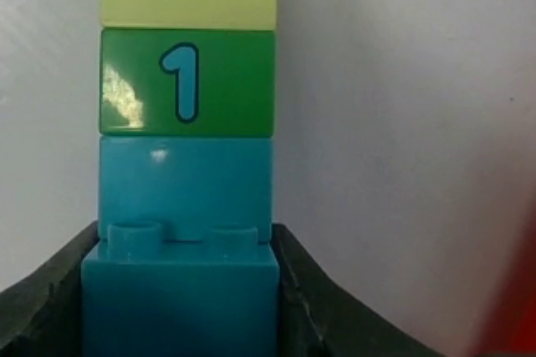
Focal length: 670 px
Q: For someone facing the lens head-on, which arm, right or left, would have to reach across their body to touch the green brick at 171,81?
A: Left.
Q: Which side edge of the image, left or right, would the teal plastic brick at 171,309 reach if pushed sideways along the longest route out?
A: Right.
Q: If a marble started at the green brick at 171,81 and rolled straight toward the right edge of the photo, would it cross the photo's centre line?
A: Yes.
